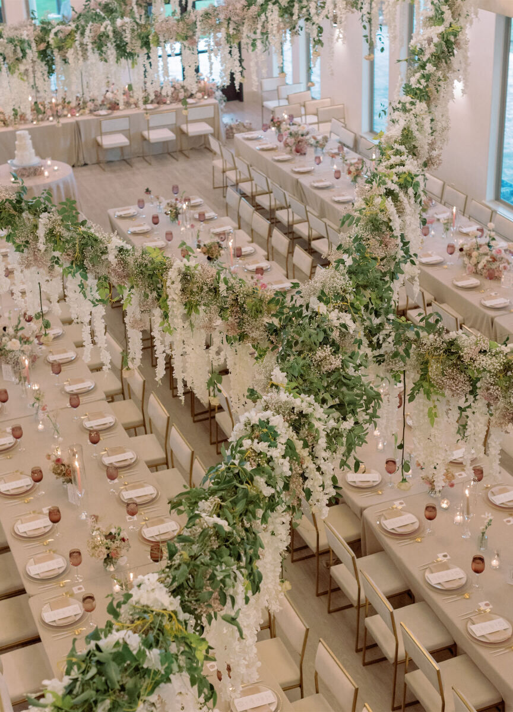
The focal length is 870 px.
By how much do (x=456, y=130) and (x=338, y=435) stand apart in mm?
9489

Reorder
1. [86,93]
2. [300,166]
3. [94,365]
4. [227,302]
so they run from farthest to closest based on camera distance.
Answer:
[86,93] → [300,166] → [94,365] → [227,302]

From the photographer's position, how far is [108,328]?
10.8 metres

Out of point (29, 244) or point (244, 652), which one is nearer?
point (244, 652)

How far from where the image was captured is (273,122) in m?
13.8

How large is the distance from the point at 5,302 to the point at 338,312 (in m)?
5.38

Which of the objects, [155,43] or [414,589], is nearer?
[414,589]

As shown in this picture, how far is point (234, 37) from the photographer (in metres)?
9.98

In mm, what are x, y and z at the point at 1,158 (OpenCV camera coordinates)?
(-4377, -3399, 14984)

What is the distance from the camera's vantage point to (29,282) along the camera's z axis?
674cm

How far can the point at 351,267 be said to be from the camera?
18.0 ft

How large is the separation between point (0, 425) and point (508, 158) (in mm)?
8310

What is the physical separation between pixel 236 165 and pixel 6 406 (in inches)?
287

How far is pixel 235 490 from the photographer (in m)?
3.76

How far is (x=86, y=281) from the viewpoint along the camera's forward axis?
19.7 feet

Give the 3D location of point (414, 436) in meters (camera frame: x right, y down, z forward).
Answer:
(1.00, 0.51, 5.51)

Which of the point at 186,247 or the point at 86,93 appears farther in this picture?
the point at 86,93

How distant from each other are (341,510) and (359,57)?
10.4 meters

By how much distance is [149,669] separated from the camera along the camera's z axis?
120 inches

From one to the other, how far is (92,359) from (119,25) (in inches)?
146

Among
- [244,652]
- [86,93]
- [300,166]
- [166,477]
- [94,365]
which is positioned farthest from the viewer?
[86,93]

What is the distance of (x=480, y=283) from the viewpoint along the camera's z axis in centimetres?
920

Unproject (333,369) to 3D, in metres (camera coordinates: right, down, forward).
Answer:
(0.41, 0.07, 4.69)
